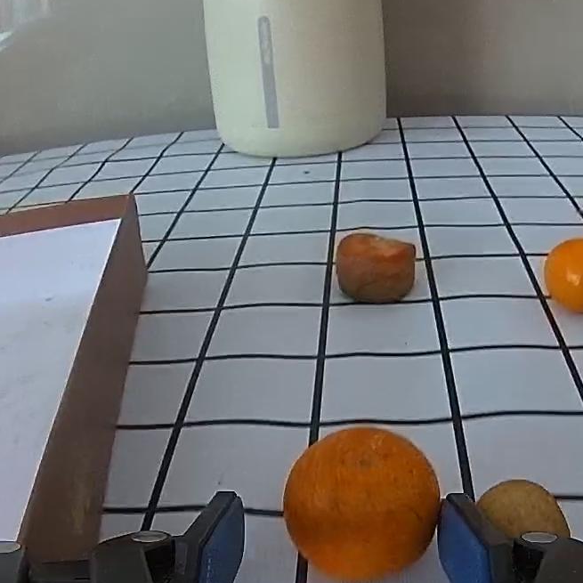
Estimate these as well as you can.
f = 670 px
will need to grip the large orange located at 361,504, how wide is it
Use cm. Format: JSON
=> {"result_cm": 3.6}
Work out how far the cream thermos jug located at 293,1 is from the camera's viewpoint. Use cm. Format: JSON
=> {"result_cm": 40.5}
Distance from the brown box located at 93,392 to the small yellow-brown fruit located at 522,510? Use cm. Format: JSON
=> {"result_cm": 13.1}
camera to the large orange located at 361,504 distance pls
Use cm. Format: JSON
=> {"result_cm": 13.9}
